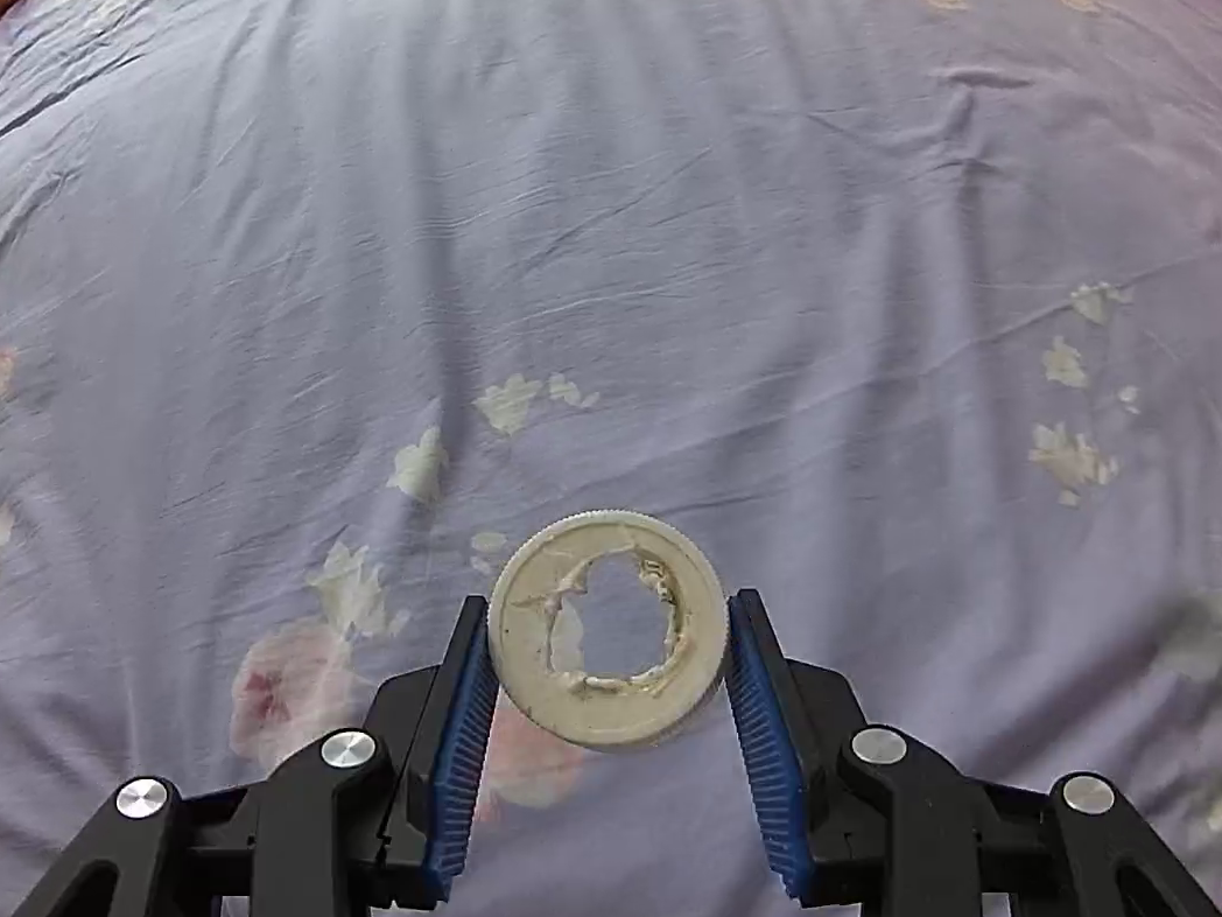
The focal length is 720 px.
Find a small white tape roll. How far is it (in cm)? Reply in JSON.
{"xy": [591, 709], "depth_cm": 10.6}
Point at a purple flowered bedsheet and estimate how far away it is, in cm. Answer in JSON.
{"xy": [468, 146], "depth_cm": 35.3}
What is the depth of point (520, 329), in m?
0.30
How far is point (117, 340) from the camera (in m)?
0.31
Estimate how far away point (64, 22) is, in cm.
50.6
